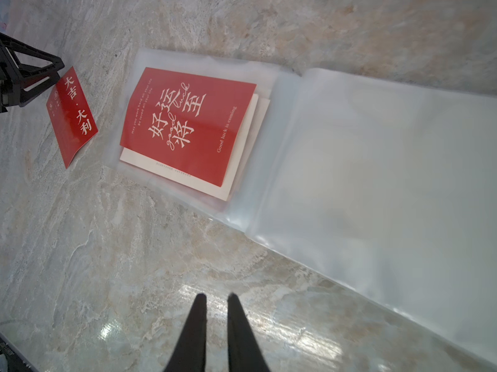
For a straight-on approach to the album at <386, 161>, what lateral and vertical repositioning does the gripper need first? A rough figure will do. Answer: 0.13 meters to the right and 0.03 meters up.
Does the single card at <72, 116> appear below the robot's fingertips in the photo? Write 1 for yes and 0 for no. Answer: 0.
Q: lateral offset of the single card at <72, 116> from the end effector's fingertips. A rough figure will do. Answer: 0.28 meters to the left.
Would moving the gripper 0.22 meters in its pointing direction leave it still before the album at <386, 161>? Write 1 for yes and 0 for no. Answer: 0
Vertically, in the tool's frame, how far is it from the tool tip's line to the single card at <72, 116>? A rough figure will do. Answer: 0.02 meters up.
